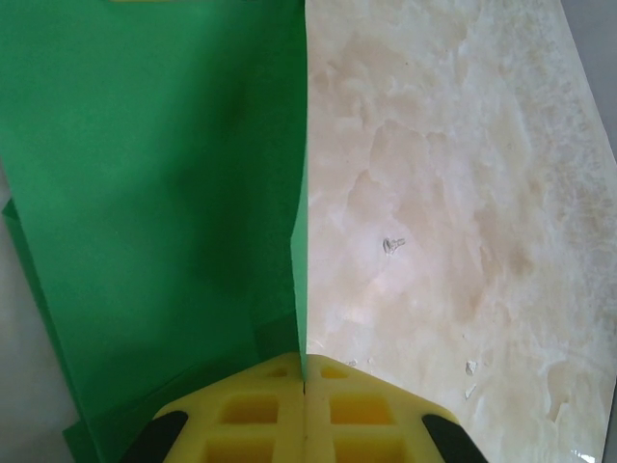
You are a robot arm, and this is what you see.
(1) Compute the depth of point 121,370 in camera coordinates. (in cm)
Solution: It's roughly 8.4 centimetres from the lens.
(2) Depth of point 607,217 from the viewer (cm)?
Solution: The depth is 37.4 centimetres.
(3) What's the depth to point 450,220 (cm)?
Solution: Looks like 18.1 centimetres.
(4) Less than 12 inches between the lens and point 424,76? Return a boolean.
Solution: true
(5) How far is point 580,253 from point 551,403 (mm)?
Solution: Around 139 millimetres.
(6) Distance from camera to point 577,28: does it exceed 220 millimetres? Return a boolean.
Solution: true
